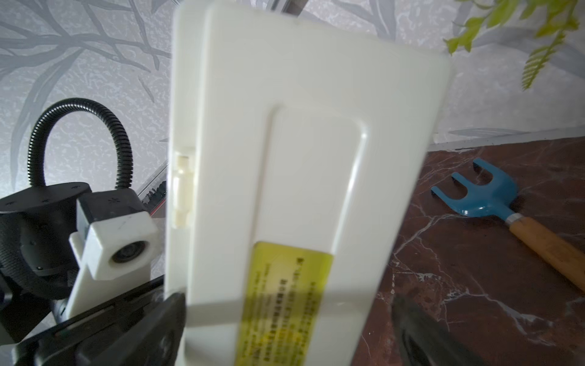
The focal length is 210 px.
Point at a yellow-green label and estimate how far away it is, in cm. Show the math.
Position in the image: (289, 271)
Edges: (245, 302), (316, 315)
Size in the image = √((316 − 245)² + (315 − 302)²) = 72 px
Actual size ≈ 3.0 cm
Depth = focal length × actual size ÷ size in the image = 210 × 3.0 ÷ 72 = 8.8 cm
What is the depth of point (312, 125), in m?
0.06
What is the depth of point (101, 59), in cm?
56.7
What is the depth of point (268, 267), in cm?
7.9
